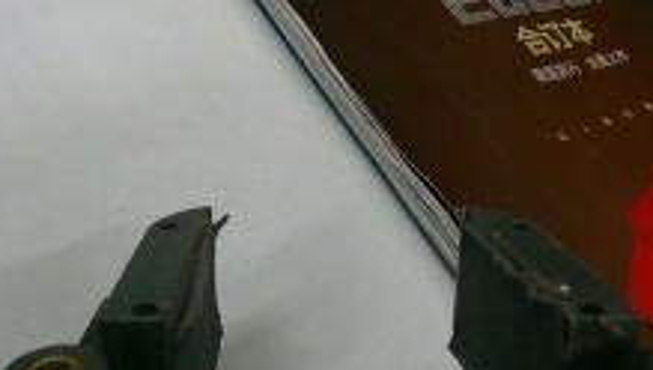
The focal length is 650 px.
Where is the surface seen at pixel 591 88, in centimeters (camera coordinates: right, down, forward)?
(8.8, -3.2, 22.3)

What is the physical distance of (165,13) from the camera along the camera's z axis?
6.96 inches

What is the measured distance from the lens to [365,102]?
0.561 ft

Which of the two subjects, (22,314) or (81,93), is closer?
(22,314)

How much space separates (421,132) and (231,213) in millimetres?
58

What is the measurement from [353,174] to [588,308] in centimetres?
9.7

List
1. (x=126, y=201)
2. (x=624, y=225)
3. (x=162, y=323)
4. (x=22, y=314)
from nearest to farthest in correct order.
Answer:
(x=162, y=323)
(x=22, y=314)
(x=126, y=201)
(x=624, y=225)

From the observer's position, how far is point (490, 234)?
0.092 meters

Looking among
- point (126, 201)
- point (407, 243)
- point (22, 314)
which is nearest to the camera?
point (22, 314)

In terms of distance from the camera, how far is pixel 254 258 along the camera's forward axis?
140mm

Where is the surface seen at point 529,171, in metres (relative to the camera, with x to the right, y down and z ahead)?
(0.056, -0.004, 0.183)

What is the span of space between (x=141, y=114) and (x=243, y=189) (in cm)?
3.0

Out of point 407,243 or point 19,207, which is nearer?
point 19,207

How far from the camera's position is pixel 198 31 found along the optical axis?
17.7 cm

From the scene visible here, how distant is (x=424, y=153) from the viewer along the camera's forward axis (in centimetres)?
16.8

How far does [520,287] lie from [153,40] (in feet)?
0.405

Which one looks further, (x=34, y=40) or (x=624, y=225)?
(x=624, y=225)

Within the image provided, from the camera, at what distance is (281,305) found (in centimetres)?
13.6

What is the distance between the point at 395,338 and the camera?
0.141 metres

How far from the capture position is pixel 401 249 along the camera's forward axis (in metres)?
0.157

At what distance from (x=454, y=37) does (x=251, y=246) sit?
106mm

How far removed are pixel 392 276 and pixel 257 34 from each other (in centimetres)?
8.0

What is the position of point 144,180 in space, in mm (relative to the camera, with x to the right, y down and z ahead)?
(-41, -1, 142)
